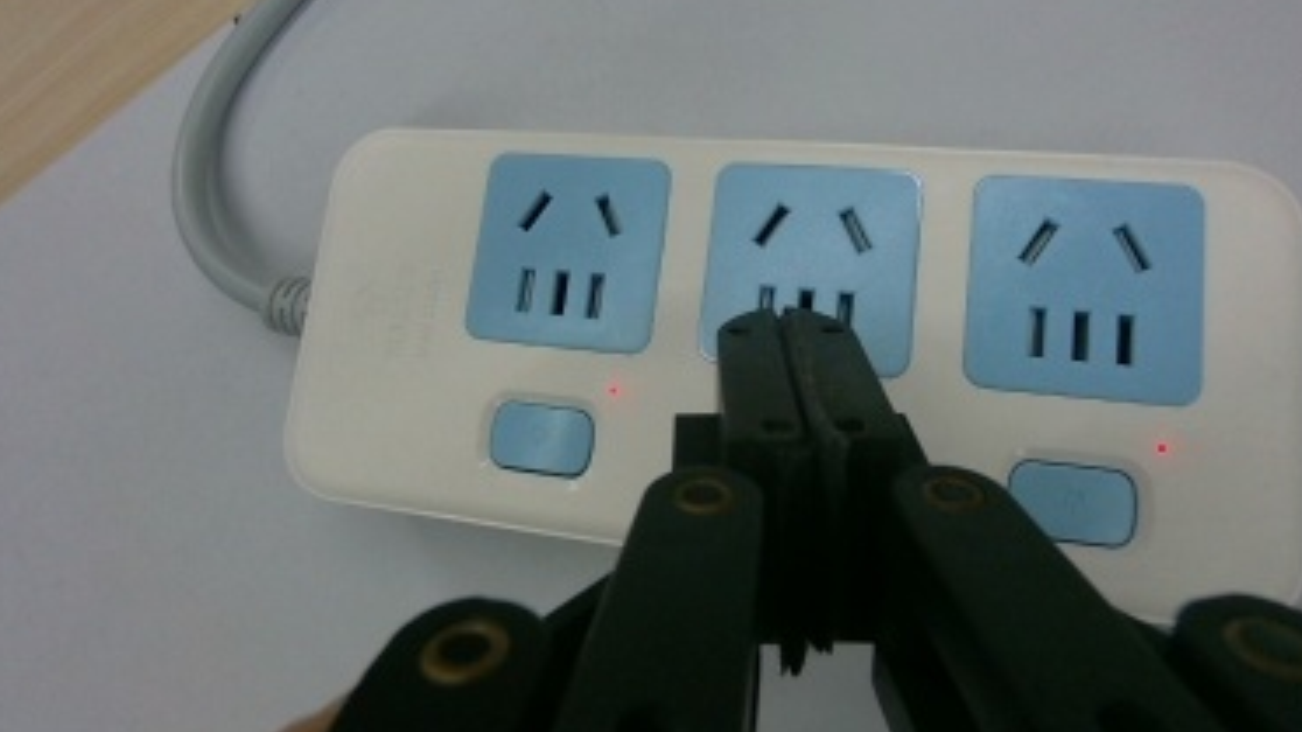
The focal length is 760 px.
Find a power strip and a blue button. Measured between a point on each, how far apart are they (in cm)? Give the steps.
Power strip: at (1065, 292), depth ≈ 11.5 cm
Blue button: at (540, 432), depth ≈ 12.7 cm
Gap across the image ≈ 8.6 cm
Depth gap = 12.7 - 11.5 = 1.2 cm
Distance = √(gap across the image² + depth gap²) = √(8.6² + 1.2²) = 8.7 cm
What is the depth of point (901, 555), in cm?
6.9
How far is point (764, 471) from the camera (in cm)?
7.6
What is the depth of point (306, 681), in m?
0.16
